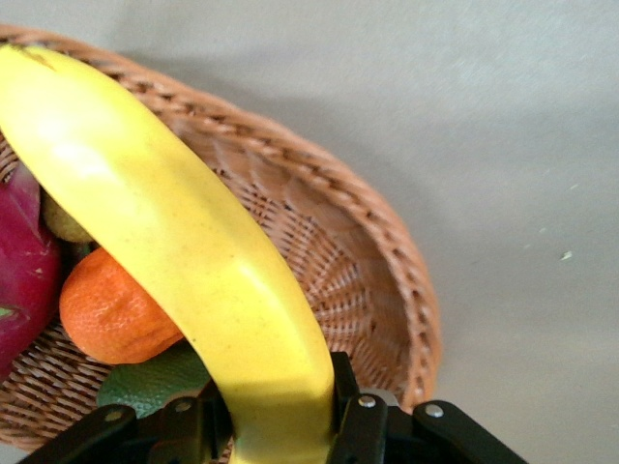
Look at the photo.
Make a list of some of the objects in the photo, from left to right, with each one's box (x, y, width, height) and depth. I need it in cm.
brown wicker basket: [0, 25, 441, 425], 23.6 cm
pink dragon fruit: [0, 134, 62, 247], 20.8 cm
green avocado: [97, 341, 113, 78], 20.8 cm

